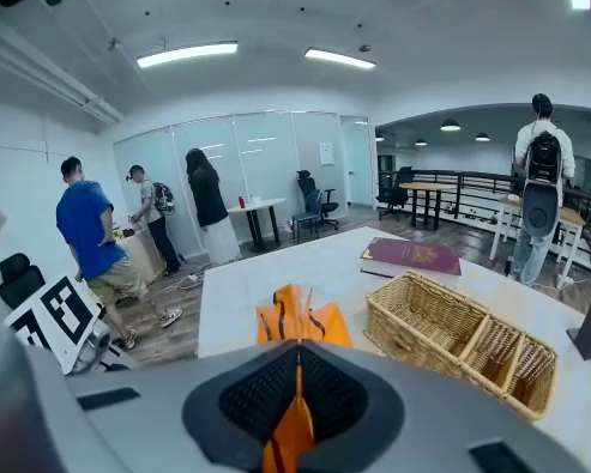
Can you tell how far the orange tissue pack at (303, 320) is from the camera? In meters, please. 0.117 m
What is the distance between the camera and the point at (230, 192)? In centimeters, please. 324.6 cm
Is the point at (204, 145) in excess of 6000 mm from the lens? no
